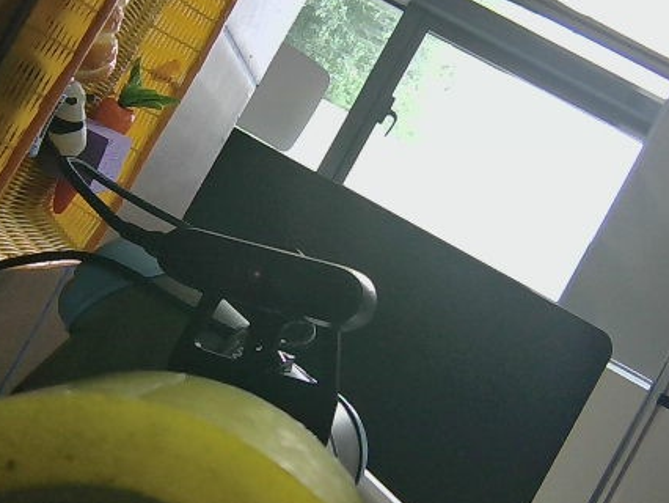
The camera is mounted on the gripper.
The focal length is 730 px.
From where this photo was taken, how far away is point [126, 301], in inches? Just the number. 16.5
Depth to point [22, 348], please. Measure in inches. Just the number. 39.3
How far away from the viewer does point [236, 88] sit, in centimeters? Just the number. 129.2
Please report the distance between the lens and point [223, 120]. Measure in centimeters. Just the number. 132.1
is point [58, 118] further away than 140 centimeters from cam no
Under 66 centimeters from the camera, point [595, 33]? no
